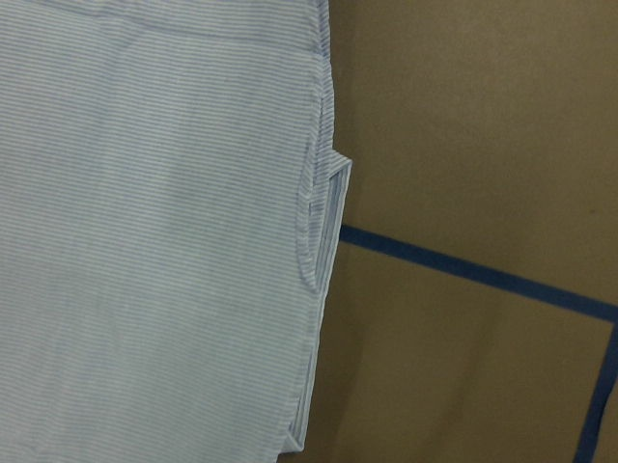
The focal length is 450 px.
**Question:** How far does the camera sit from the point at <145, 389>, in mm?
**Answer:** The point at <145, 389> is at a depth of 253 mm.

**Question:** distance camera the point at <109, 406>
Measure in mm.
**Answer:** The z-distance from the camera to the point at <109, 406> is 253 mm.

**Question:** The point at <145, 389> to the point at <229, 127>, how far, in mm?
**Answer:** The estimated distance from the point at <229, 127> to the point at <145, 389> is 157 mm.

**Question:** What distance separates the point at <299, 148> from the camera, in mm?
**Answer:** The point at <299, 148> sits 255 mm from the camera.

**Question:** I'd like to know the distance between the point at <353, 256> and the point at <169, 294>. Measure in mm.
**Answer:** The distance of the point at <353, 256> from the point at <169, 294> is about 108 mm.

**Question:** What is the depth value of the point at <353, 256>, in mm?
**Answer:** Measured from the camera, the point at <353, 256> is 255 mm away.

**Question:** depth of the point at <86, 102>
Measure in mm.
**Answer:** The camera is separated from the point at <86, 102> by 258 mm.

